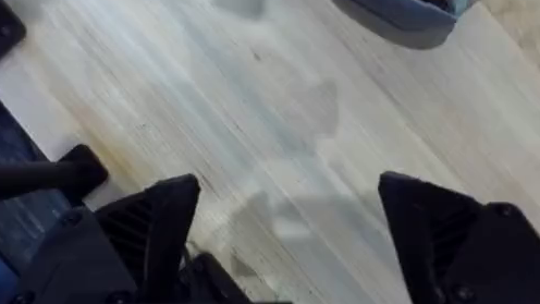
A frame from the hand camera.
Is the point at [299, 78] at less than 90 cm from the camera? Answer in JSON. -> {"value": true}
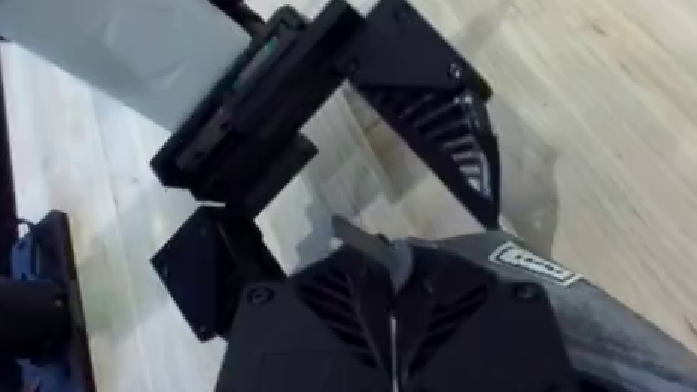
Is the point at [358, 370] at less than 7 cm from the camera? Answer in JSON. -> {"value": false}
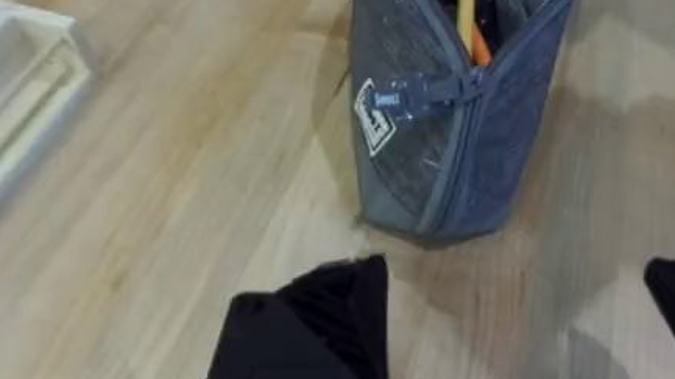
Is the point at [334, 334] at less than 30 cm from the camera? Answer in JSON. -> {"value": true}
